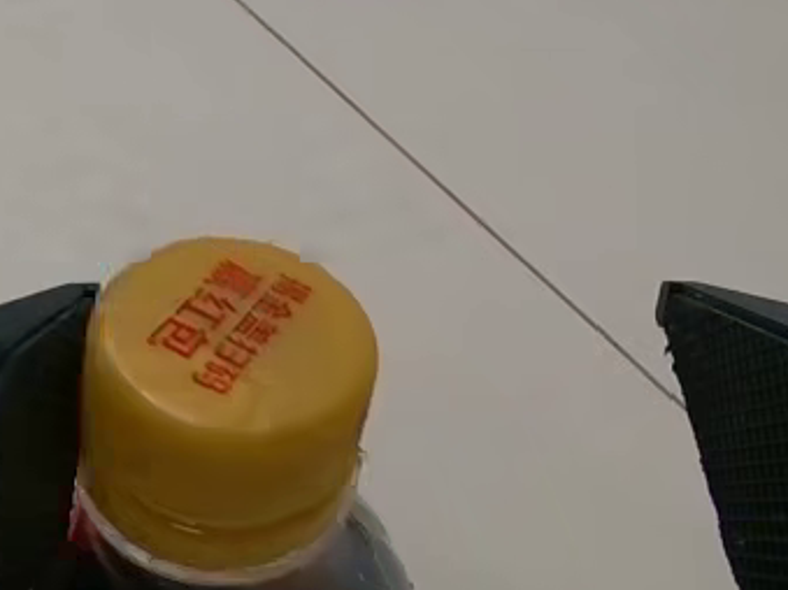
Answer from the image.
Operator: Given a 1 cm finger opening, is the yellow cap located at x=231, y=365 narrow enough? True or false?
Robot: false
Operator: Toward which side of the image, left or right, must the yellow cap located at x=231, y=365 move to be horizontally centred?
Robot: right
